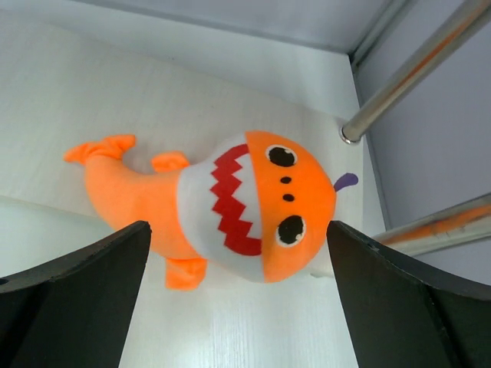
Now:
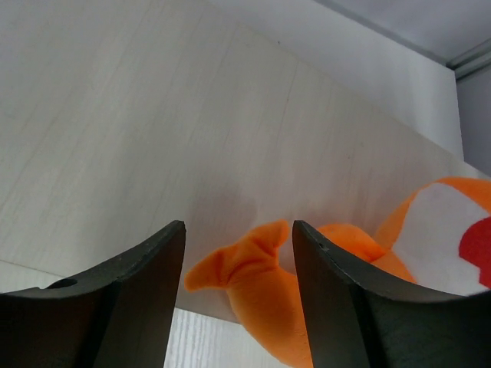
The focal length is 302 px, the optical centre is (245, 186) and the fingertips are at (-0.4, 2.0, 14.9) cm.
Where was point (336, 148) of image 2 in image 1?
[188, 110]
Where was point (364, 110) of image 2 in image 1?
[216, 84]
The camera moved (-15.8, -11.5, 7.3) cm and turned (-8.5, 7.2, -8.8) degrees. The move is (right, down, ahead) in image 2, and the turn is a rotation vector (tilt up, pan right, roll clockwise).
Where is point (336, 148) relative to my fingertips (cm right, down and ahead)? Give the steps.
In image 1: (188, 110)
Lens distortion: small
Without the rotation = (188, 110) rotated by (8.5, -7.2, 8.8) degrees = (161, 45)
Disparity in x = 161 - 336 = -175 px
Pixels from centre = 161 - 245 = -84 px
Depth = (focal length * move right - pixels from centre * move ahead) / disparity = (302 * (-15.8) - (-84) * 7.3) / (-175) = (-4771.6 - (-613.2)) / (-175) = -4158.4 / (-175) = 23.8 cm
Right of the camera = (x - centre x) * depth / focal length = (336 - 245) * 23.8 / 302 = 7.2 cm
Down from the camera = (y - centre y) * depth / focal length = (148 - 186) * 23.8 / 302 = -3.0 cm
From the fingertips = (right, down, depth) - fingertips = (7.2, -3.0, 23.8) - (-0.4, 2.0, 14.9) = (7.6, -5.0, 8.9) cm
Between the fingers? no
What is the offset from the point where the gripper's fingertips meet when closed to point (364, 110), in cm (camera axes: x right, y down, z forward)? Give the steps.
In image 1: (216, 84)
Lens distortion: small
Without the rotation = (216, 84) rotated by (8.5, -7.2, 8.8) degrees = (195, 22)
Disparity in x = 195 - 364 = -169 px
Pixels from centre = 195 - 245 = -50 px
Depth = (focal length * move right - pixels from centre * move ahead) / disparity = (302 * (-15.8) - (-50) * 7.3) / (-169) = (-4771.6 - (-365)) / (-169) = -4406.6 / (-169) = 26.1 cm
Right of the camera: about 10.3 cm
Down from the camera: about -6.7 cm
From the fingertips = (right, down, depth) - fingertips = (10.3, -6.7, 26.1) - (-0.4, 2.0, 14.9) = (10.7, -8.7, 11.2) cm
Between the fingers? no
